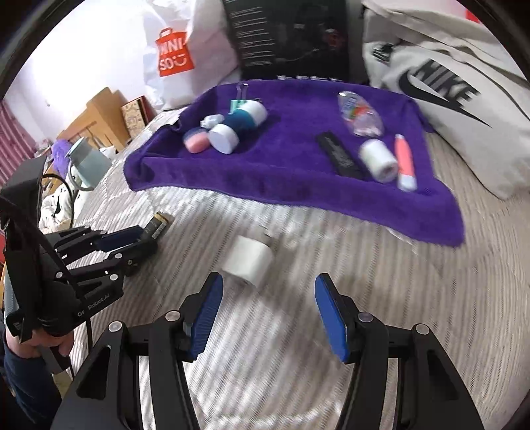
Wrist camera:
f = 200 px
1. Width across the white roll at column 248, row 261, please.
~0.03 meters
